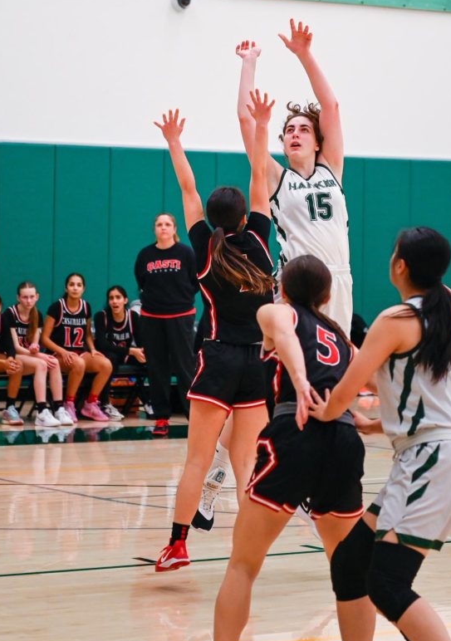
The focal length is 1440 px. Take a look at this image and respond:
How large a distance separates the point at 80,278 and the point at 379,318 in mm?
10097

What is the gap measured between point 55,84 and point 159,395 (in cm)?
428

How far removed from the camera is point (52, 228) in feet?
51.2

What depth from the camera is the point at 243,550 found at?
184 inches

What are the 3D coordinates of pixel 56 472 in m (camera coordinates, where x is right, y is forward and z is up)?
(-1.23, 10.56, -1.11)

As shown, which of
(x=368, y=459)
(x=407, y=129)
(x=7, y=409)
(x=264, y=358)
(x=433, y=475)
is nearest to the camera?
(x=433, y=475)

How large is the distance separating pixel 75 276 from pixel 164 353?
1.73 meters

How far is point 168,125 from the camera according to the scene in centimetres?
668

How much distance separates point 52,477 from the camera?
405 inches

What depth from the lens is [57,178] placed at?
15.6m

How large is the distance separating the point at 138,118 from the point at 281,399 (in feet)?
38.2

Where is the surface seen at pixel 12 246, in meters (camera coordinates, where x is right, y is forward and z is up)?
(-2.28, 15.40, 0.80)

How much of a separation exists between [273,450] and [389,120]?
43.6 feet

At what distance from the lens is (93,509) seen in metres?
8.88

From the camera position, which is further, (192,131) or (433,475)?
(192,131)

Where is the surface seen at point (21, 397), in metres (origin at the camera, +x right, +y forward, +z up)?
(-2.08, 14.76, -0.78)

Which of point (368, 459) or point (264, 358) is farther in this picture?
point (368, 459)

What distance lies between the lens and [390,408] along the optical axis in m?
4.52

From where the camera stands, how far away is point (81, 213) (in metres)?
15.8

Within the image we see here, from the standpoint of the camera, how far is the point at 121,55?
1605 cm

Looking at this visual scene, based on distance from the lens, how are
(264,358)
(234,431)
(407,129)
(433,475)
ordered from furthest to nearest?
(407,129) > (234,431) > (264,358) > (433,475)

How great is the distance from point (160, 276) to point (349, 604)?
8.46m

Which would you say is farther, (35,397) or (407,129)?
(407,129)
